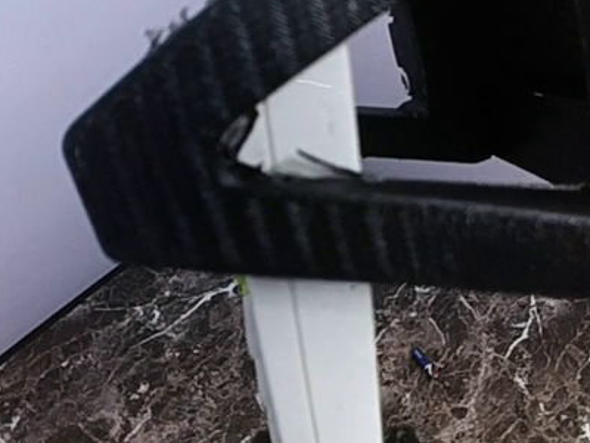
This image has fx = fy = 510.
What's nearer the camera in this picture, the surface at [567, 135] or the surface at [64, 118]? Answer in a sentence.

It looks like the surface at [567, 135] is nearer.

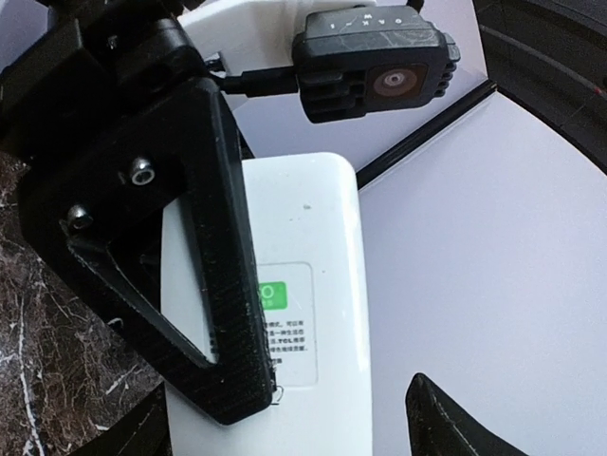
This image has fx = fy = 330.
What's nearer the camera in this picture, the surface at [91, 331] or the surface at [464, 87]? Answer in a sentence.

It looks like the surface at [91, 331] is nearer.

